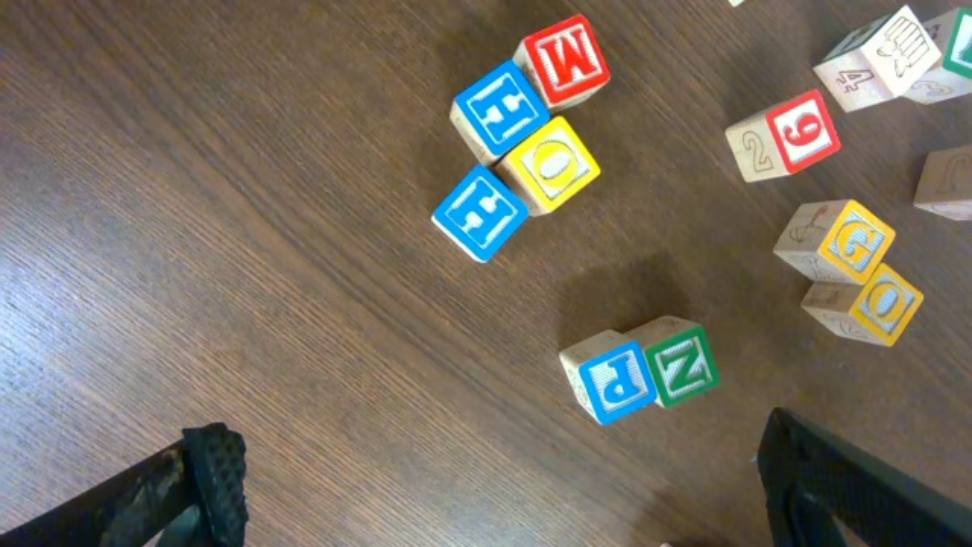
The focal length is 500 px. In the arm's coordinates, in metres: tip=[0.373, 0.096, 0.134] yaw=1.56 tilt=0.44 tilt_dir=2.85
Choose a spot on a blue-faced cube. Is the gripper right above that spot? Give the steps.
Blue-faced cube: at (480, 215)
Going straight down, the gripper lands at: (446, 336)
Error right in the image ~ 0.012 m
Error up in the image ~ 0.055 m
Image right, in the arm's axes = (cos(yaw), sin(yaw)) = (cos(1.56), sin(1.56)) = (0.011, 1.000)
Image up, in the arm's axes = (-sin(yaw), cos(yaw)) = (-1.000, 0.011)
Move = error right * image right + error up * image up = 0.012 * (0.011, 1.000) + 0.055 * (-1.000, 0.011) = (-0.055, 0.013) m
Goal = tip + move = (0.373, 0.096) + (-0.055, 0.013) = (0.318, 0.109) m
Distance to move = sqrt((-0.055)**2 + 0.013**2) = 0.057 m
Lined up (within 0.02 m)? 0.057 >= 0.02, so no
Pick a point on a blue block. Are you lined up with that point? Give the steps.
Blue block: at (615, 377)
Going straight down, the gripper lands at: (446, 336)
Error right in the image ~ 0.072 m
Error up in the image ~ -0.015 m
Image right, in the arm's axes = (cos(yaw), sin(yaw)) = (cos(1.56), sin(1.56)) = (0.011, 1.000)
Image up, in the arm's axes = (-sin(yaw), cos(yaw)) = (-1.000, 0.011)
Move = error right * image right + error up * image up = 0.072 * (0.011, 1.000) + (-0.015) * (-1.000, 0.011) = (0.016, 0.072) m
Goal = tip + move = (0.373, 0.096) + (0.016, 0.072) = (0.389, 0.168) m
Distance to move = sqrt(0.016**2 + 0.072**2) = 0.074 m
Lined up (within 0.02 m)? 0.074 >= 0.02, so no
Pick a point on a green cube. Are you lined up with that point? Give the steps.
Green cube: at (673, 341)
Going straight down, the gripper lands at: (446, 336)
Error right in the image ~ 0.099 m
Error up in the image ~ 0.001 m
Image right, in the arm's axes = (cos(yaw), sin(yaw)) = (cos(1.56), sin(1.56)) = (0.011, 1.000)
Image up, in the arm's axes = (-sin(yaw), cos(yaw)) = (-1.000, 0.011)
Move = error right * image right + error up * image up = 0.099 * (0.011, 1.000) + 0.001 * (-1.000, 0.011) = (0.000, 0.099) m
Goal = tip + move = (0.373, 0.096) + (0.000, 0.099) = (0.373, 0.195) m
Distance to move = sqrt(0.000**2 + 0.099**2) = 0.099 m
Lined up (within 0.02 m)? 0.099 >= 0.02, so no
